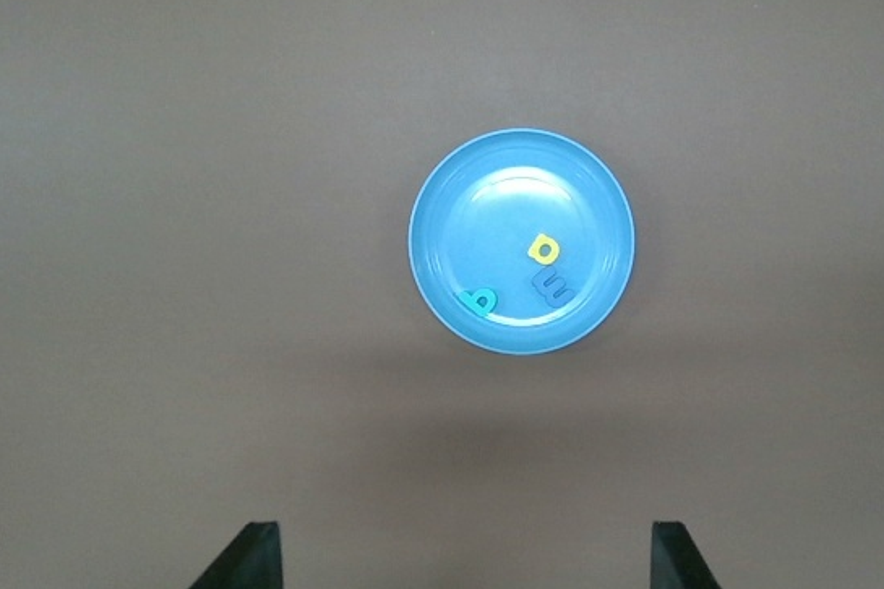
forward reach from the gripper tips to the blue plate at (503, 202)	16 inches.
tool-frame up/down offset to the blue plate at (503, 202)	Up: 4 inches.
